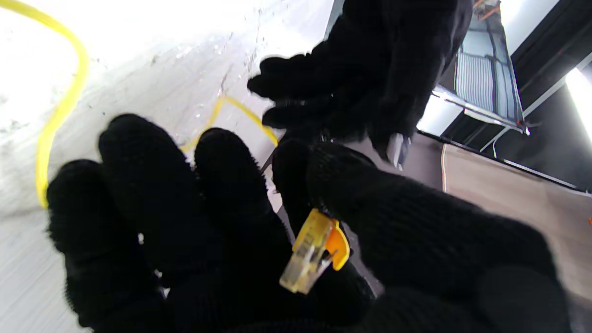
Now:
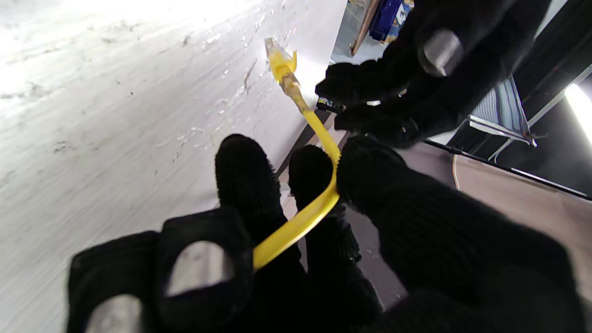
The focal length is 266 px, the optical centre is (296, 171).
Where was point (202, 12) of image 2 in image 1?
[169, 33]
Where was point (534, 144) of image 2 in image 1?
[527, 133]
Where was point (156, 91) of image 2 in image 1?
[128, 108]
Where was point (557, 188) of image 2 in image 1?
[541, 178]
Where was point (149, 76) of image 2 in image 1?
[120, 96]
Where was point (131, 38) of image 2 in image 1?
[99, 68]
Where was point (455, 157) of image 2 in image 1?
[445, 146]
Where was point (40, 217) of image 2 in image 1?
[27, 224]
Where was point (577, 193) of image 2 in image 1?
[561, 183]
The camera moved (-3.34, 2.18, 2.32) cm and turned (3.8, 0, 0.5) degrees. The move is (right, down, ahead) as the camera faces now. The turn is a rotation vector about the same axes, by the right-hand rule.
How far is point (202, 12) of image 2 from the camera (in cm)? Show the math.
In image 1: (169, 33)
Lens distortion: small
Corrected for the turn = (169, 33) rotated by (-3.8, 0, -0.5) degrees = (172, 56)
Disparity in y = 56 - 12 = 44 px
Pixels from centre = 56 - 171 = -115 px
Depth = (focal length * move down - pixels from centre * move ahead) / disparity = (266 * 2.18 - (-115) * 2.32) / 44 = (579.88 - (-266.8)) / 44 = 846.68 / 44 = 19.2 cm
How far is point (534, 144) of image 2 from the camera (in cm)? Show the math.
In image 1: (527, 133)
Lens distortion: small
Corrected for the turn = (527, 133) rotated by (-3.8, 0, -0.5) degrees = (525, 149)
Disparity in x = 525 - 534 = -9 px, too small to triangulate
Depth by eye: about 147.6 cm
